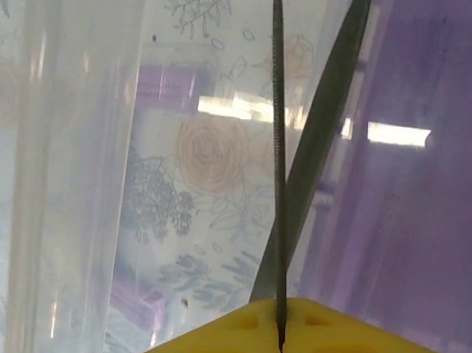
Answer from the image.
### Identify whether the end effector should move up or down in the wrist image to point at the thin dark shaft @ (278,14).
The answer is up.

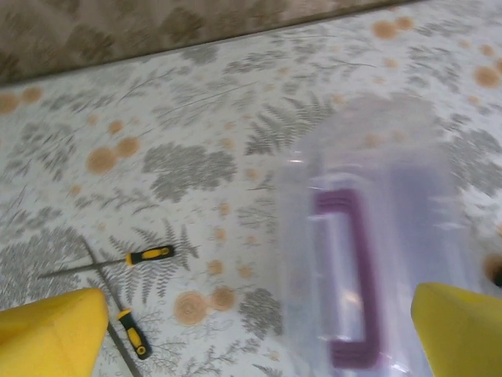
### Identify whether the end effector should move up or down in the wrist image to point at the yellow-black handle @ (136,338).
The answer is down.

